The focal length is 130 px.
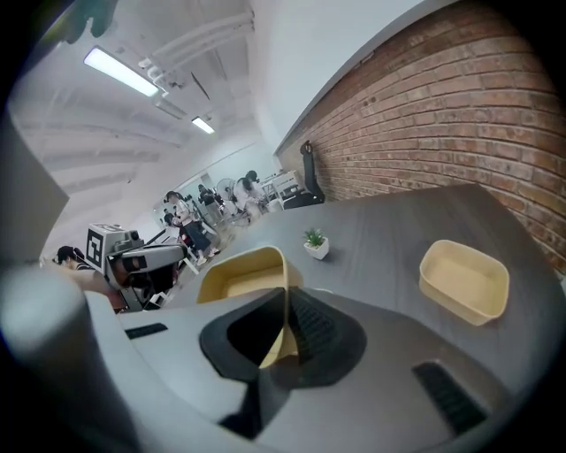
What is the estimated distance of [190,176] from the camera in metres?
3.981

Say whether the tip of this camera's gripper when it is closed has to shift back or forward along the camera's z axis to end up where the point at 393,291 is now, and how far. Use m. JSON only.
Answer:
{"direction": "forward", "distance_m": 0.088}

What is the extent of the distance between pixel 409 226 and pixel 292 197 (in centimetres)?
184.7

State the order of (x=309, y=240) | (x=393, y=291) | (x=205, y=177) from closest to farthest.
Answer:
(x=393, y=291) < (x=309, y=240) < (x=205, y=177)

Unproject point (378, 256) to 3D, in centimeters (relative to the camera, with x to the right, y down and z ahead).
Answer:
(21.6, 8.0, 27.7)

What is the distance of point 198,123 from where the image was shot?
7.871 feet

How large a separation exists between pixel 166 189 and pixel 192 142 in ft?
6.310

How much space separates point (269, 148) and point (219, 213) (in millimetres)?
2969

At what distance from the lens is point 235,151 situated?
162.35 inches

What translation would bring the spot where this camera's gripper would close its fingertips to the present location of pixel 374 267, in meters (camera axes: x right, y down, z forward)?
(0.199, 0.047, 0.153)

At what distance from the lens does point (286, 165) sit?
3.681 metres

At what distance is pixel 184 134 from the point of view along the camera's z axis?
10.687 ft

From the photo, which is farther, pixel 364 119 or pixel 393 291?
pixel 364 119

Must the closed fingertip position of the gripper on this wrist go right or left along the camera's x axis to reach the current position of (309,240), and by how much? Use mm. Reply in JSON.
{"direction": "right", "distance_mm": 64}

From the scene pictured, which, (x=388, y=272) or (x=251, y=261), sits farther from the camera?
(x=388, y=272)

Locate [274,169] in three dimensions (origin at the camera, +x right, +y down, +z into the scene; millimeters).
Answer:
(-493, -1923, 4593)

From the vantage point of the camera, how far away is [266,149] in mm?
4336

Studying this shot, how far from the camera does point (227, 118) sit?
337.4 centimetres

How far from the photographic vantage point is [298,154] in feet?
7.511

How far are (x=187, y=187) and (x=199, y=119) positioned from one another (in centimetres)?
266.4

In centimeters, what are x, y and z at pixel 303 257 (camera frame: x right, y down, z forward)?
(4.7, 10.6, 39.2)

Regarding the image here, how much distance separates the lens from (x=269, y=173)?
15.083 feet

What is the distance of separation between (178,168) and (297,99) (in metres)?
4.904

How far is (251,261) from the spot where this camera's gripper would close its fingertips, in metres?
0.070

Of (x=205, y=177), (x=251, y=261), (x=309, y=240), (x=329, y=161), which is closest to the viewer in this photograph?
(x=251, y=261)

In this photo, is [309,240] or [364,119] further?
[364,119]

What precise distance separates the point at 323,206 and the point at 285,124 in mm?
1765
